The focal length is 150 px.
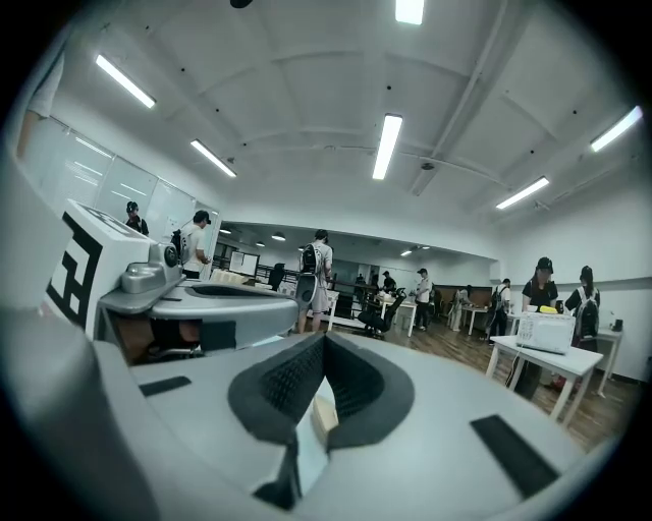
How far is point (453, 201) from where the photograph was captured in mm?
3122

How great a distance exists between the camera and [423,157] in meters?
1.72

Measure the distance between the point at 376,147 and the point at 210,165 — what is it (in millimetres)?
4077

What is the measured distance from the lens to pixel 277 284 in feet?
9.37

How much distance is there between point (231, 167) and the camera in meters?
3.47

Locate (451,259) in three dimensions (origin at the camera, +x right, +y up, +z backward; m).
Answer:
(4.506, -0.103, -4.576)

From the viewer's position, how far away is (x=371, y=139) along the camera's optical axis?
2295mm

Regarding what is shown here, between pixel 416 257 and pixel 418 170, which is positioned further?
pixel 416 257

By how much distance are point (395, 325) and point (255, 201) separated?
16.839 feet

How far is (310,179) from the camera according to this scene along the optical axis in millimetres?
3687

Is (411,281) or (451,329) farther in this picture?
(411,281)

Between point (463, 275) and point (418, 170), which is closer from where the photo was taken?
point (418, 170)

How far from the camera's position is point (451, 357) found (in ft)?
6.05

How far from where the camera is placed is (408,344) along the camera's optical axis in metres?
2.46

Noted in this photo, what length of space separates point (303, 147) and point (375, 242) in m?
4.06

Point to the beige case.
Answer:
[322,417]

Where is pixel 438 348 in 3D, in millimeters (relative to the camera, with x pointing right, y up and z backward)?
(2118, -1718, -2239)

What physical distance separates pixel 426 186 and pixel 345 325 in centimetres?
355.4
